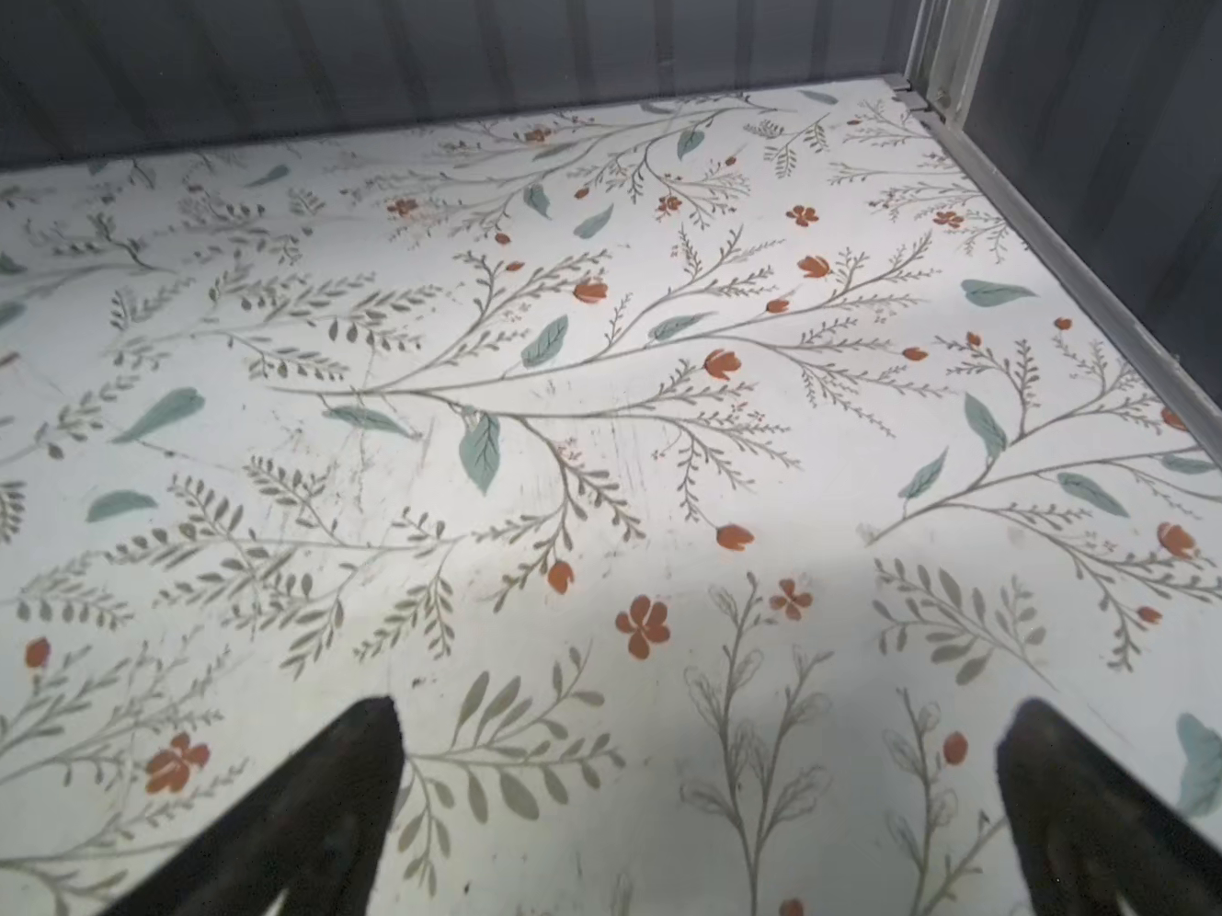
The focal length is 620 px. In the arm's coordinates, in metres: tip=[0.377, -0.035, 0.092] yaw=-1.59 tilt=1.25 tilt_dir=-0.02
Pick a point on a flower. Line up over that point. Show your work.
Flower: pixel (645, 623)
Where the gripper would land: (695, 851)
Offset right in the image ≈ -0.016 m
Offset up in the image ≈ 0.054 m
Image right, in the arm's axes = (cos(yaw), sin(yaw)) = (cos(-1.59), sin(-1.59)) = (-0.019, -1.000)
Image up, in the arm's axes = (-sin(yaw), cos(yaw)) = (1.000, -0.019)
Move = offset right × image right + offset up × image up = -0.016 × (-0.019, -1.000) + 0.054 × (1.000, -0.019) = (0.054, 0.015) m
Goal = tip + move = (0.377, -0.035) + (0.054, 0.015) = (0.431, -0.020) m
Distance to move = √(0.054² + 0.015²) = 0.056 m
Lined up before moving (within 0.02 m)? 0.056 ≥ 0.02, so no
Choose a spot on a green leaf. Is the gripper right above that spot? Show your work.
Green leaf: pixel (1208, 753)
Where the gripper would land: (695, 851)
Offset right in the image ≈ 0.136 m
Offset up in the image ≈ 0.018 m
Image right, in the arm's axes = (cos(yaw), sin(yaw)) = (cos(-1.59), sin(-1.59)) = (-0.019, -1.000)
Image up, in the arm's axes = (-sin(yaw), cos(yaw)) = (1.000, -0.019)
Move = offset right × image right + offset up × image up = 0.136 × (-0.019, -1.000) + 0.018 × (1.000, -0.019) = (0.015, -0.136) m
Goal = tip + move = (0.377, -0.035) + (0.015, -0.136) = (0.392, -0.171) m
Distance to move = √(0.015² + (-0.136)²) = 0.137 m
Lined up (within 0.02 m)? 0.137 ≥ 0.02, so no
